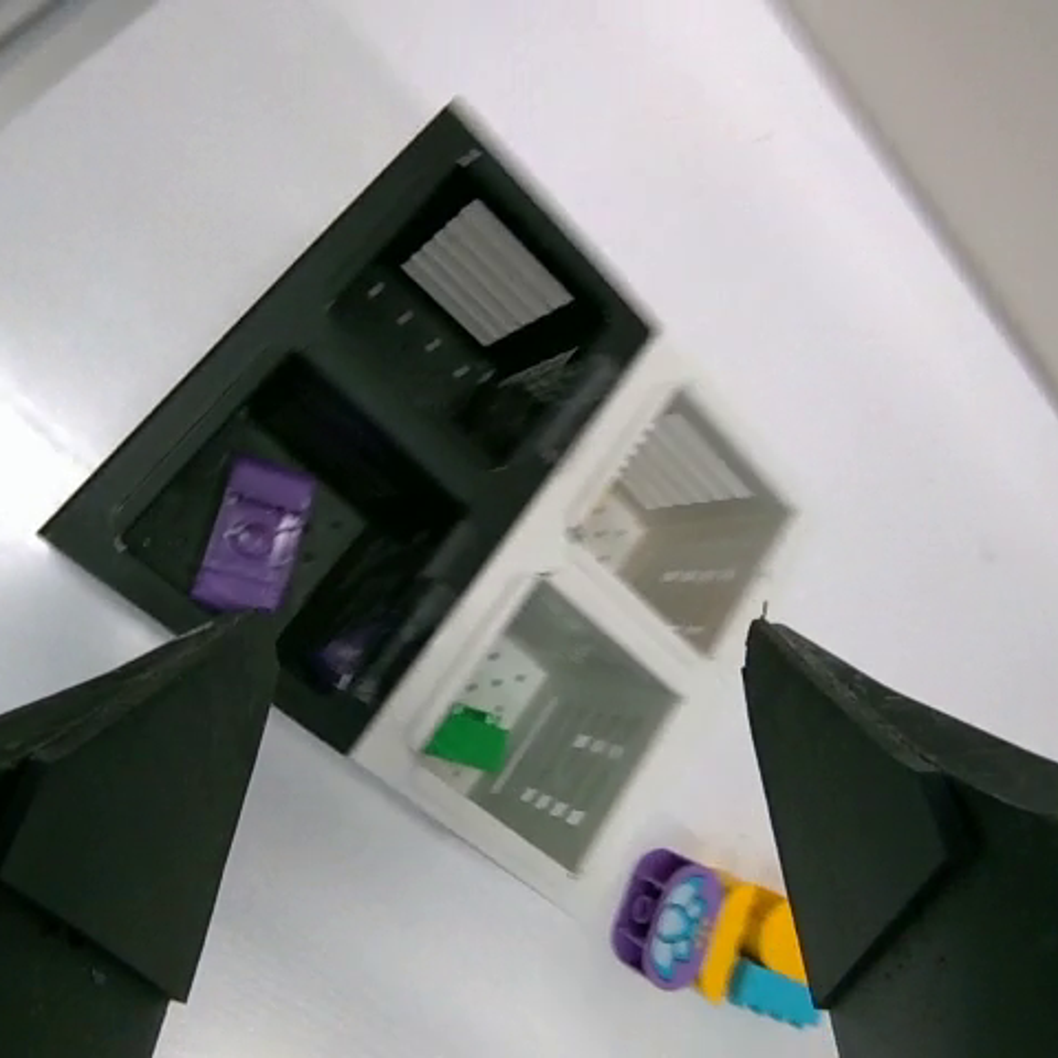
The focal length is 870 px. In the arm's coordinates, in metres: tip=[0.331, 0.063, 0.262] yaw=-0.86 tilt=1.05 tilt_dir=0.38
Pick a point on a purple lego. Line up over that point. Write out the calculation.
Purple lego: pixel (263, 512)
Spot straight below the gripper: (235, 614)
Gap right in the picture ≈ 0.003 m
Gap up in the picture ≈ 0.041 m
Picture right, in the arm's axes = (cos(yaw), sin(yaw)) = (cos(-0.86), sin(-0.86)) = (0.652, -0.758)
Picture up, in the arm's axes = (-sin(yaw), cos(yaw)) = (0.758, 0.652)
Move = gap right × picture right + gap up × picture up = 0.003 × (0.652, -0.758) + 0.041 × (0.758, 0.652) = (0.033, 0.024) m
New position = tip + move = (0.331, 0.063) + (0.033, 0.024) = (0.364, 0.087) m
Distance to move = √(0.033² + 0.024²) = 0.041 m
Lined up to begin with (within 0.02 m)? 0.041 ≥ 0.02, so no
